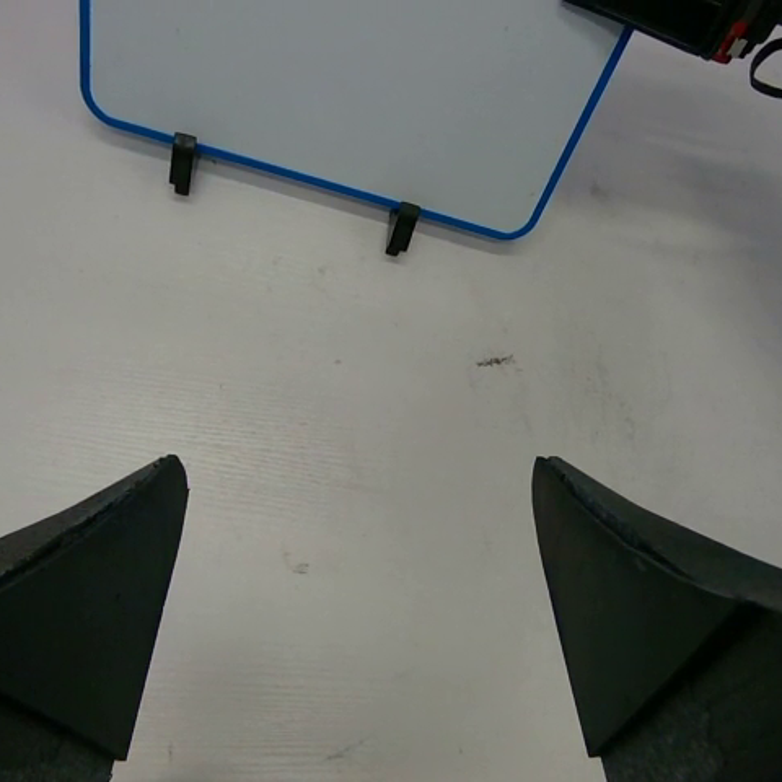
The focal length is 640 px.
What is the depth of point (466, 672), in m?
0.40
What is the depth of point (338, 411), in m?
0.41
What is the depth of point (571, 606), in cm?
12.1
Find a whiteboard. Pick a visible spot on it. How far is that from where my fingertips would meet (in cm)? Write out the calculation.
Where the fingertips would meet: pixel (361, 472), depth ≈ 14.9 cm
Whiteboard: pixel (448, 106), depth ≈ 40.2 cm
Forward = object depth - fingertip depth = 40.2 - 14.9 = 25.3 cm
Right of the fingertips ≈ 4.7 cm
Down from the fingertips ≈ -20.1 cm
Distance = √(forward² + right² + down²) = √(25.3² + 4.7² + (-20.1)²) = 32.7 cm
